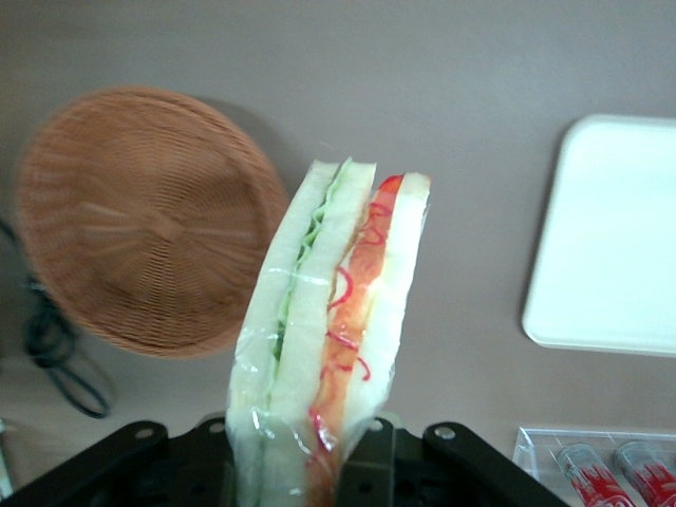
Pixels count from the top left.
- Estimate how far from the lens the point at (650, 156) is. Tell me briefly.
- Relative to the camera, the point at (650, 156) sits at a depth of 43.2 centimetres.
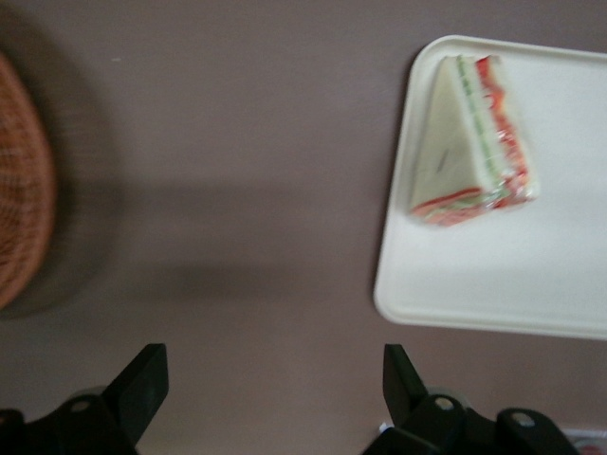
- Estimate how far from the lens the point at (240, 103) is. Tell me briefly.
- Relative to the camera, the point at (240, 103) sits at a depth of 32.3 centimetres.
